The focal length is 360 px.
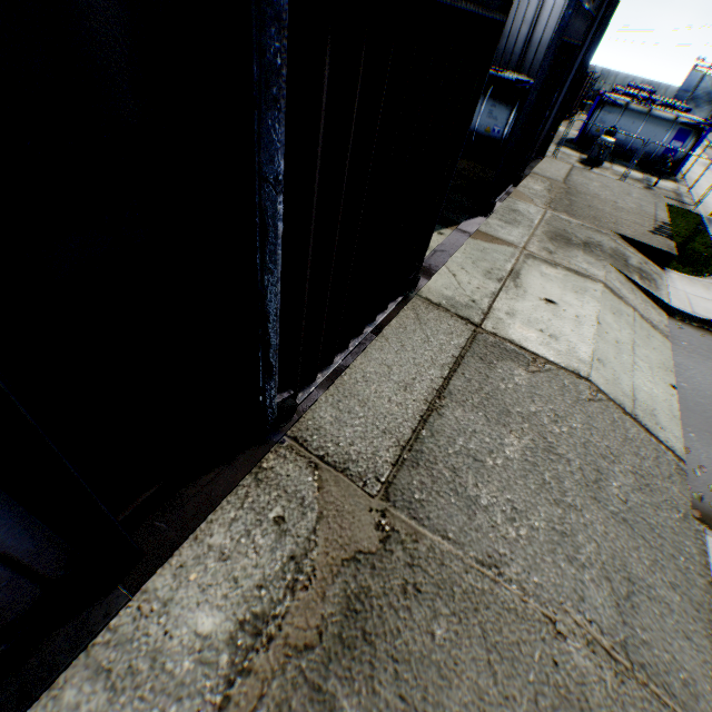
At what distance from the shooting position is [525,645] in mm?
3619

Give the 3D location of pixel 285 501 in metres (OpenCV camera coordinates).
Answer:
(-0.83, 1.71, 4.20)

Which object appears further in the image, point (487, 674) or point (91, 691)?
point (487, 674)

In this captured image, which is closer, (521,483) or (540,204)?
(521,483)

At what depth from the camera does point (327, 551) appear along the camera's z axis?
391 centimetres

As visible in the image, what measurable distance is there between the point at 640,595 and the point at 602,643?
99cm

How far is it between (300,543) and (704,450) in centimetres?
802

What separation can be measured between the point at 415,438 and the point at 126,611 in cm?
368

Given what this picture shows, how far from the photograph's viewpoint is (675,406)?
768 cm

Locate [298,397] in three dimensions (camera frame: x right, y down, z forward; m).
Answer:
(-0.83, 0.60, 5.14)

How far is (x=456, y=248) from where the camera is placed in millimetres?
9477

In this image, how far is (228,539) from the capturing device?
3824mm

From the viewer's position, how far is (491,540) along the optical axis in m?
4.30

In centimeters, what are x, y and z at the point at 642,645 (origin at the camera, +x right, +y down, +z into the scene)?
(323, 327, 402)

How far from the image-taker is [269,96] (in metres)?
2.18

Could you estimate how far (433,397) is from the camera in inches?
226

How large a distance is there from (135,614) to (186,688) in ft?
2.56

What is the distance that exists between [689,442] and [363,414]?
6758mm

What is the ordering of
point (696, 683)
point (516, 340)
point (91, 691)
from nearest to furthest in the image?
1. point (91, 691)
2. point (696, 683)
3. point (516, 340)

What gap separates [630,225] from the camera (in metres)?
13.5

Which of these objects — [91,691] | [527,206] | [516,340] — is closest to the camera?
[91,691]

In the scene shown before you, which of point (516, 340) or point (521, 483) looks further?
point (516, 340)

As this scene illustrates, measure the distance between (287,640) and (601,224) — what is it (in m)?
15.6
